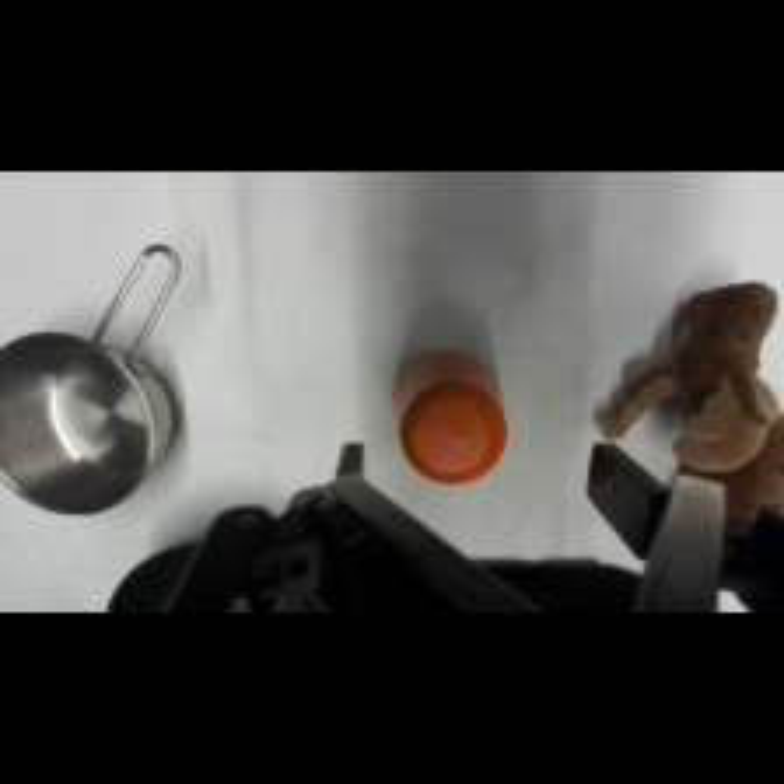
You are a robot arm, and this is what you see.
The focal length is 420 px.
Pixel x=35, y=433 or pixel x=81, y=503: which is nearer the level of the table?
pixel x=35, y=433
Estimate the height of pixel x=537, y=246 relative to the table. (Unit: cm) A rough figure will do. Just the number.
0
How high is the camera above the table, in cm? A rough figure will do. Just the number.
32
